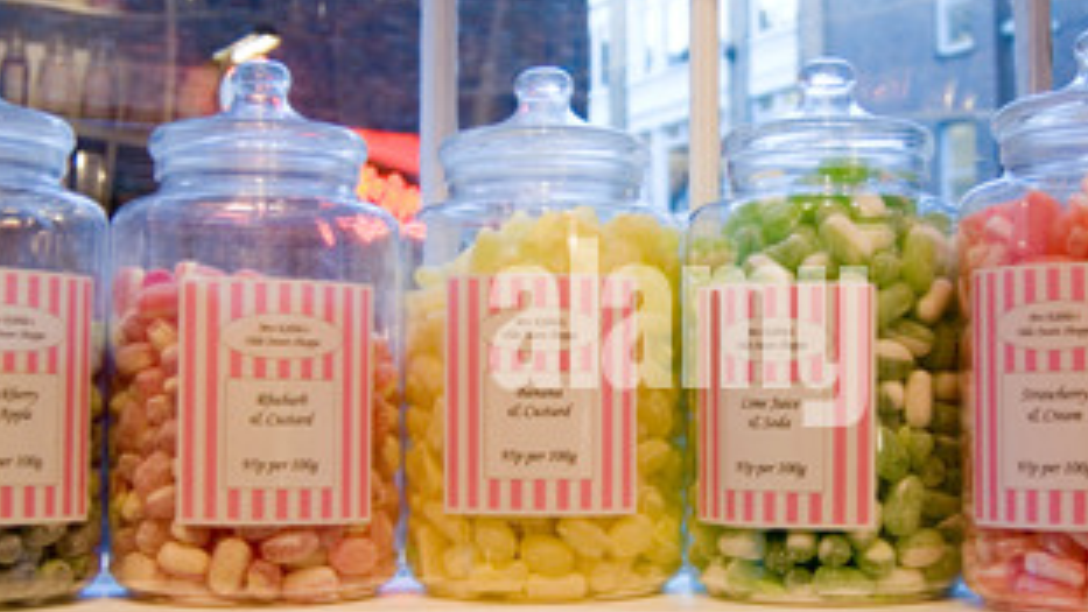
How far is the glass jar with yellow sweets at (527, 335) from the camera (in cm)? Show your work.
Endpoints: (547, 65), (544, 604)
Physical size ≈ 36.5 cm
Size in pixels = √((547 − 544)² + (604 − 65)²) = 539 px
Focal length ≈ 1380 px
Distance = focal length × physical size ÷ size in pixels = 1380 × 36.5 ÷ 539 = 93.5 cm
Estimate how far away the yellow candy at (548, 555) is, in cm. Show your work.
Endpoints: (522, 556), (573, 556)
Physical size ≈ 3.4 cm
Size in pixels = 573 − 522 = 51 px
Distance = focal length × physical size ÷ size in pixels = 1380 × 3.4 ÷ 51 = 92.0 cm
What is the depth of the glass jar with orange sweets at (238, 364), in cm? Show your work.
Endpoints: (259, 58), (252, 604)
Physical size ≈ 36.7 cm
Size in pixels = √((259 − 252)² + (604 − 58)²) = 546 px
Distance = focal length × physical size ÷ size in pixels = 1380 × 36.7 ÷ 546 = 92.8 cm
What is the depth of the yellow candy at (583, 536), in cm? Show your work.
Endpoints: (560, 537), (610, 537)
Physical size ≈ 3.3 cm
Size in pixels = 610 − 560 = 50 px
Distance = focal length × physical size ÷ size in pixels = 1380 × 3.3 ÷ 50 = 91.1 cm
